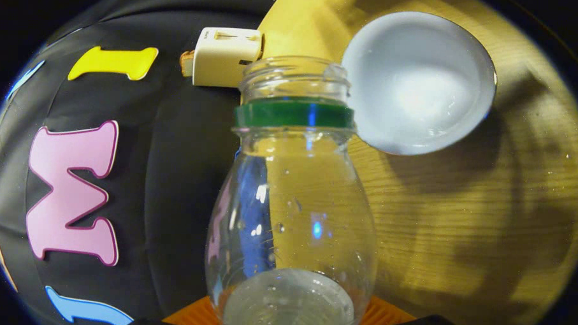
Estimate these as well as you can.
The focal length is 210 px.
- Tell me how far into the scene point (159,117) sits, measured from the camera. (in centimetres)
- Approximately 42.7cm.
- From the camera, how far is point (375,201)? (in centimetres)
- Approximately 16.4cm.
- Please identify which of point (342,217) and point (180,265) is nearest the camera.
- Point (342,217).
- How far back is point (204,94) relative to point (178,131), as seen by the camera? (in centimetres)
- Approximately 7.0cm.
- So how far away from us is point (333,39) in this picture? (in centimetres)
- Approximately 19.9cm.
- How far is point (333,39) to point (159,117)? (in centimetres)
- Approximately 43.2cm.
